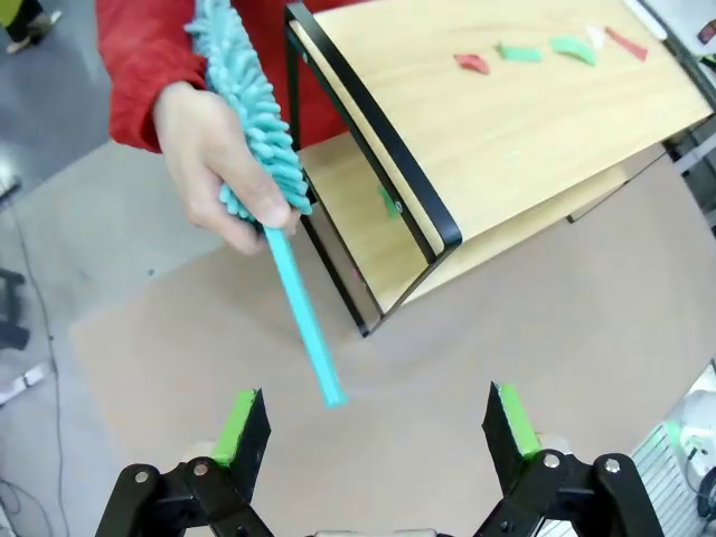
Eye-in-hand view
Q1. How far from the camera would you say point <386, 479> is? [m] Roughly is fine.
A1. Approximately 0.49 m

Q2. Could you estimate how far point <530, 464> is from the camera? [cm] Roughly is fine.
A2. Approximately 9 cm

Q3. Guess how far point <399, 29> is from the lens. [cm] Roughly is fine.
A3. Approximately 26 cm

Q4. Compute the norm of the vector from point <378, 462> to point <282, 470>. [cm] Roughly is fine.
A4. Approximately 13 cm

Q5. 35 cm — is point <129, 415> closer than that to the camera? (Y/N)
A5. N

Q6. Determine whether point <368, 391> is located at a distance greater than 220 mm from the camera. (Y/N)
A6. Y

